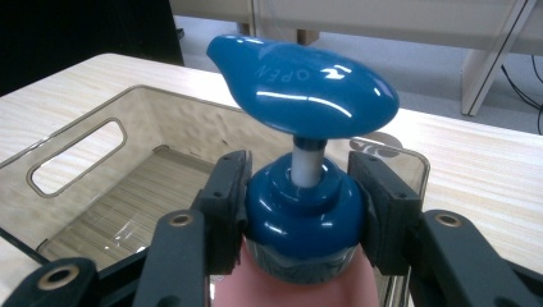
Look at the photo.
Okay, the spot at (86, 13) versus the spot at (251, 125): which one's closer to the camera?
spot at (251, 125)

Looking at this photo, what's the depth of the spot at (240, 136) (centimeters)? Round it.
25

Looking at this photo, is the spot at (483, 35) or the spot at (400, 223) farther from where the picture was taken?
spot at (483, 35)

Estimate how far from the lens the spot at (518, 119) is. (Unit: centimeters) Round it.
130

depth from camera for the spot at (432, 111)
(Unit: centimeters) Round it.
138

Based on this photo, what's the distance between the spot at (483, 35) and the spot at (240, 136) (centimeters)? Round it.
138

